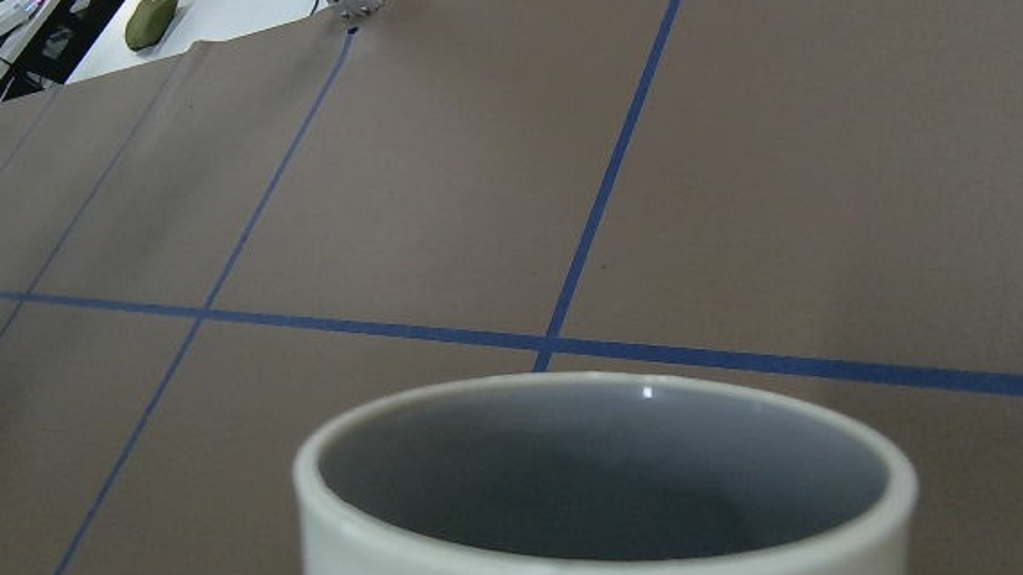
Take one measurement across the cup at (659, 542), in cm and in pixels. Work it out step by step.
True span ~ 9.0 cm
Edges: (301, 542), (907, 542)
Apparent span = 907 - 301 = 606 px
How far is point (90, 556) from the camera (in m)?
0.672
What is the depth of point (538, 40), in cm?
73.1
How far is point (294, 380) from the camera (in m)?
0.650
